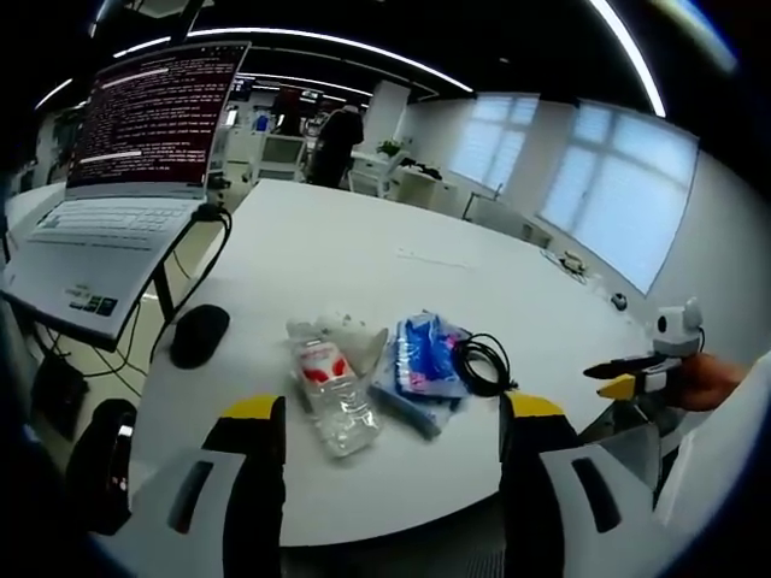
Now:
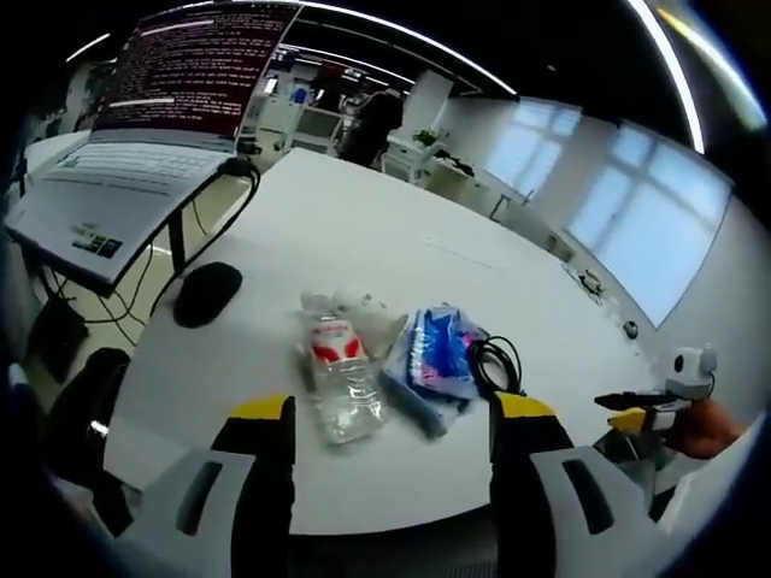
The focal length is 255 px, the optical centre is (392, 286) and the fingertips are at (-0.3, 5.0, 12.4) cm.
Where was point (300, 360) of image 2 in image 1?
[295, 385]
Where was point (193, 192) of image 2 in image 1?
[172, 243]
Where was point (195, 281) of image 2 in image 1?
[186, 324]
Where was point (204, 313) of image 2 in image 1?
[199, 354]
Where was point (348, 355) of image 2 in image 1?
[336, 374]
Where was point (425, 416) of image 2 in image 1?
[418, 419]
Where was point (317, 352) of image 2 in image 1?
[308, 375]
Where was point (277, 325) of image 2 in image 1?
[268, 356]
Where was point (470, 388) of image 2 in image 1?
[458, 387]
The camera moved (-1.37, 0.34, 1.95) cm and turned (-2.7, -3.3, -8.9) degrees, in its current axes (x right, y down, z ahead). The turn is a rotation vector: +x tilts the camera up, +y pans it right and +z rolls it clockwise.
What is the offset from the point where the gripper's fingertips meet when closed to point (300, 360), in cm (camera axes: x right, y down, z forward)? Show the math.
In image 1: (295, 385)
Lens distortion: too large to triangulate
Estimated depth: about 25.7 cm
Right of the camera: about -10.0 cm
Down from the camera: about 8.1 cm
Offset = (right, down, depth) - fingertips = (-10.0, 8.1, 25.7) - (-0.3, 5.0, 12.4) = (-9.7, 3.1, 13.3) cm
Would closing now pinch that exact spot? no
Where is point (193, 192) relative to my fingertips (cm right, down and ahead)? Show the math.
In image 1: (172, 243)
Lens distortion: too large to triangulate
Estimated depth: about 17.5 cm
Right of the camera: about -19.0 cm
Down from the camera: about -9.0 cm
Offset = (right, down, depth) - fingertips = (-19.0, -9.0, 17.5) - (-0.3, 5.0, 12.4) = (-18.7, -14.0, 5.1) cm
Would closing now pinch that exact spot? no
